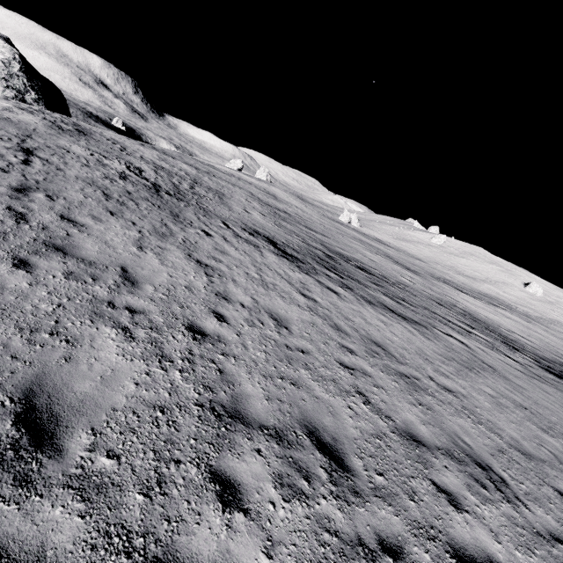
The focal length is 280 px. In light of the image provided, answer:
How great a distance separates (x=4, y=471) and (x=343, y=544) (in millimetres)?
3856

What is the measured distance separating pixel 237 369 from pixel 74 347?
2.77 meters

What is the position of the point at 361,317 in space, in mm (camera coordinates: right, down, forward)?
(3445, 1525, 12047)

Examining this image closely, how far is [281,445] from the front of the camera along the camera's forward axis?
4.45m

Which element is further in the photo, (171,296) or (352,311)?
(352,311)

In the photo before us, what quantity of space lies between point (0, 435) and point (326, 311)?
913cm

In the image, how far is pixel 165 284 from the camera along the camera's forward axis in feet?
24.3

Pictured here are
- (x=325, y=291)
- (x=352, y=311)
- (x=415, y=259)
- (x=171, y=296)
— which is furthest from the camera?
(x=415, y=259)

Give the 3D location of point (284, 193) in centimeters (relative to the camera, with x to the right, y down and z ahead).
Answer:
(73, -2068, 6650)

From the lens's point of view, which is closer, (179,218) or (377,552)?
(377,552)

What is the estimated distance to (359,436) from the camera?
17.7 feet

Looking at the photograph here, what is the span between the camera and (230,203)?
24844 millimetres

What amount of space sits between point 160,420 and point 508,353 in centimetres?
2195

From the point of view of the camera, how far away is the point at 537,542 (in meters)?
4.91

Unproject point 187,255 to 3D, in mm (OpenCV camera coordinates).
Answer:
(-3289, -911, 9883)

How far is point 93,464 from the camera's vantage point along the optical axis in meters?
3.15

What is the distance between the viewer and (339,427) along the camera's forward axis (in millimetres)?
5367

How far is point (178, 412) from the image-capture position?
4199 millimetres

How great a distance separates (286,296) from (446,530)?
7343 millimetres

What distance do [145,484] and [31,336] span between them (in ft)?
9.53

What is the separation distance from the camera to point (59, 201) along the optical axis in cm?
917

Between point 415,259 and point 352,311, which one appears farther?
point 415,259

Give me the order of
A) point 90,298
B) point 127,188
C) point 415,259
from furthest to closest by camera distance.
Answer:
1. point 415,259
2. point 127,188
3. point 90,298
